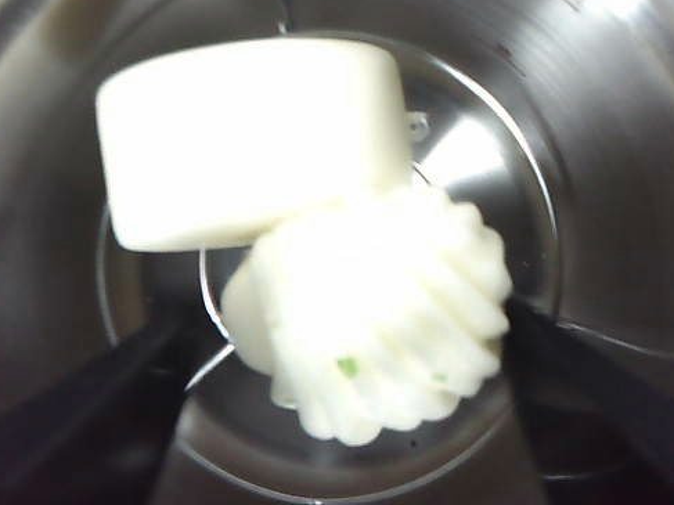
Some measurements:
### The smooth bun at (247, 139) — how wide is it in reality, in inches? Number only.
1.3

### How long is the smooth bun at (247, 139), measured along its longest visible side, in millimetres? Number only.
55

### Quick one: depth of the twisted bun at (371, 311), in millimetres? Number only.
97

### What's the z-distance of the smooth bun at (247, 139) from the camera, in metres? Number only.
0.105

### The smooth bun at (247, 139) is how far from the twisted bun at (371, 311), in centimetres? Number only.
3.5

